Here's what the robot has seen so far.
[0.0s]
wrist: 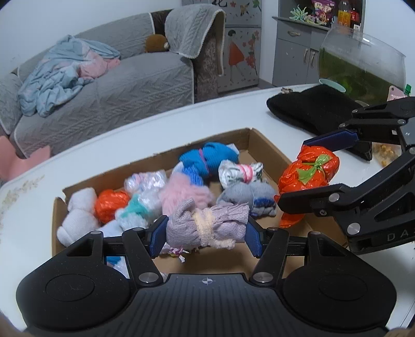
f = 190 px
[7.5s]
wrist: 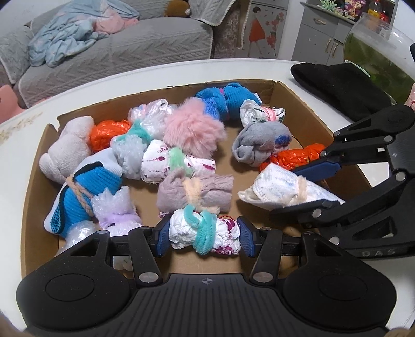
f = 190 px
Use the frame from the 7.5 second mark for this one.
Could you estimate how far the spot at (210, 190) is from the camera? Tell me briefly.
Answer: 16.0 cm from the camera.
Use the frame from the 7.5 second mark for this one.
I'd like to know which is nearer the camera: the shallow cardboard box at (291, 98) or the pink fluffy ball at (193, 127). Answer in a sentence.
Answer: The closer one is the pink fluffy ball.
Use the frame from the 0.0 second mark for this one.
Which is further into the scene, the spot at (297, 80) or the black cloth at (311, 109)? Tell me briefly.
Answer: The spot at (297, 80).
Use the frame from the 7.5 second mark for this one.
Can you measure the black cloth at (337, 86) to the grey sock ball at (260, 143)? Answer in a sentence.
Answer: That's roughly 27.6 cm.
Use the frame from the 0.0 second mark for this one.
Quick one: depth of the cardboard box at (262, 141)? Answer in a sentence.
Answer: It's roughly 27.9 cm from the lens.
